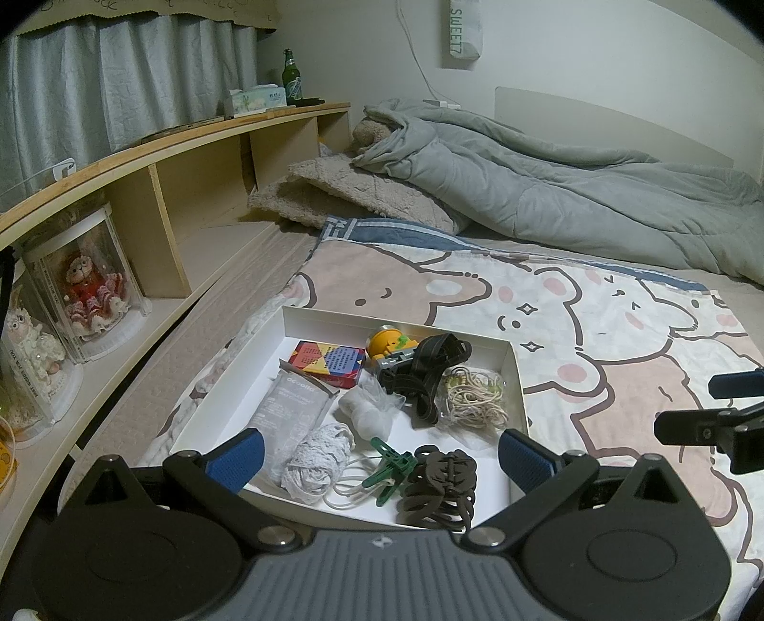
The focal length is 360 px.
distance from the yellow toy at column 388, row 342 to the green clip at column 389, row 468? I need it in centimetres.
16.2 cm.

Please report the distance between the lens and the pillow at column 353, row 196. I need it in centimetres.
74.7 cm.

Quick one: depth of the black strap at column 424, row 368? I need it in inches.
15.8 in.

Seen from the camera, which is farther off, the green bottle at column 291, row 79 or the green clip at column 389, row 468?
The green bottle.

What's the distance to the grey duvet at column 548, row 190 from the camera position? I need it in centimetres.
81.1 cm.

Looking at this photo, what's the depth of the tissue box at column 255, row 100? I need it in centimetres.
80.9 cm.

